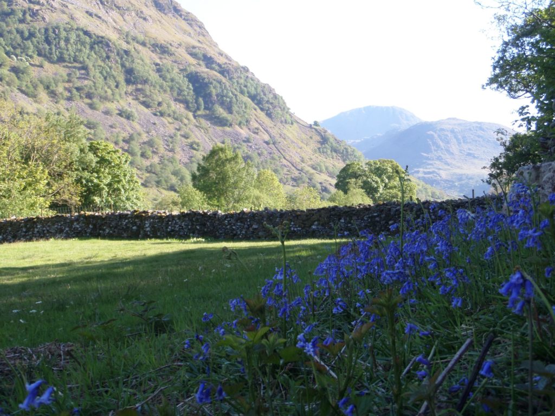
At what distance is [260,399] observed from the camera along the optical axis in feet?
4.86

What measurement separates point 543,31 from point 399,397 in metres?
16.9

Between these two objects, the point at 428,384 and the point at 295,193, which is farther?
the point at 295,193

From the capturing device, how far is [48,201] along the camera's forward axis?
32562mm

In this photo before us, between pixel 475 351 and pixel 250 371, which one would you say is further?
pixel 475 351

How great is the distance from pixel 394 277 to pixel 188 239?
55.3 ft

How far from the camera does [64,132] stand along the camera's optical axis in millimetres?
40875

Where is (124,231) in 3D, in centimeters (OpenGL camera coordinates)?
(-775, -120, -2002)

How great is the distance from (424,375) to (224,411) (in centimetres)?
84

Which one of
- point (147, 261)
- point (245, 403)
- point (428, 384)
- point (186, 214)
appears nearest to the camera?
point (428, 384)

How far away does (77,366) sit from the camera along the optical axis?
7.70ft

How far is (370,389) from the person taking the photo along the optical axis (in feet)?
5.16

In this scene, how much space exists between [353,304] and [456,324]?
737 mm

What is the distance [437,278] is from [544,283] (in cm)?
53

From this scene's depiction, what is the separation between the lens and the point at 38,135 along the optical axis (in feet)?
110

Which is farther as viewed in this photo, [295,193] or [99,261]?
[295,193]

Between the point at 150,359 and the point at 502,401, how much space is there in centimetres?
182

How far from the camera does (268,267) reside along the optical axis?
642 cm

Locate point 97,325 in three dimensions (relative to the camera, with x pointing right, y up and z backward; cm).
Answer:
(-113, -74, -248)

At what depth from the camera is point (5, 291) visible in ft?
21.9

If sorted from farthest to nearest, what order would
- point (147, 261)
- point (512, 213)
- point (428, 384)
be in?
1. point (147, 261)
2. point (512, 213)
3. point (428, 384)

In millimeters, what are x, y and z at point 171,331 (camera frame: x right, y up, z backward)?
(-891, -1037, -3316)

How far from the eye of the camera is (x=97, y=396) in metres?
1.95
